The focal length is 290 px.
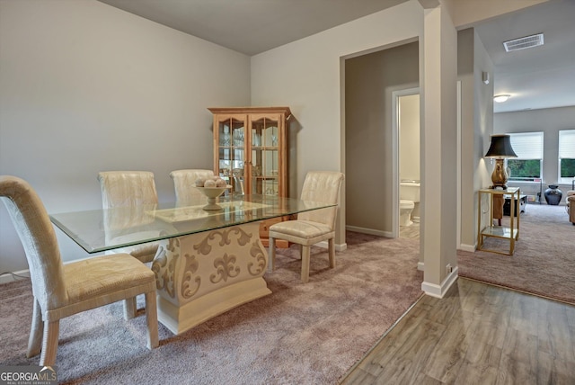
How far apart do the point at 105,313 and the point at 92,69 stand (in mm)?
2396

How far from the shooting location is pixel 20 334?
5.91 feet

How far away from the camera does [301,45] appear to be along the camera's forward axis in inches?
152

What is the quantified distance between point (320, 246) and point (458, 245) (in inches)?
67.7

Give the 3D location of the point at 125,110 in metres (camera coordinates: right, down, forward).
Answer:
(-1.80, -0.91, 3.19)

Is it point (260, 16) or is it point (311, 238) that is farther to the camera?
point (260, 16)

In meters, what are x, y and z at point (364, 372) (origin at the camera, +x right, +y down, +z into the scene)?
(0.39, 0.92, 1.47)

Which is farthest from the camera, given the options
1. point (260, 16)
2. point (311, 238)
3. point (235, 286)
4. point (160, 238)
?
point (260, 16)

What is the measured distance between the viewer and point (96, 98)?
297cm

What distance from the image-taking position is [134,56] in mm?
3240

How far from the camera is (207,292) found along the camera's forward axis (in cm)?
203

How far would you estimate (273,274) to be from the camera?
2801 millimetres

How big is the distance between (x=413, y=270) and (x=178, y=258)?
7.39ft

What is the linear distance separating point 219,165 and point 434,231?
2674mm

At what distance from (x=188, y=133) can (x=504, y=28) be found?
4.03 meters

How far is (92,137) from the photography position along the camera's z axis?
2.97 meters

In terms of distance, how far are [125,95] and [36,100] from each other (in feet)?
2.57

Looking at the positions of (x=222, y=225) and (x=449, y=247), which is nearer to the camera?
(x=222, y=225)

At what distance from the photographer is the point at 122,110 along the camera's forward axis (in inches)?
125

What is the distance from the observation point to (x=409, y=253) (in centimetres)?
345

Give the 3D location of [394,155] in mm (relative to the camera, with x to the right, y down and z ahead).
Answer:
(1554, -540, 4152)

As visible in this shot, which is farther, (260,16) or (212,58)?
(212,58)

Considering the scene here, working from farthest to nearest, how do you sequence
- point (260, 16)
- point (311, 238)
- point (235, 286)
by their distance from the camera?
point (260, 16) > point (311, 238) > point (235, 286)
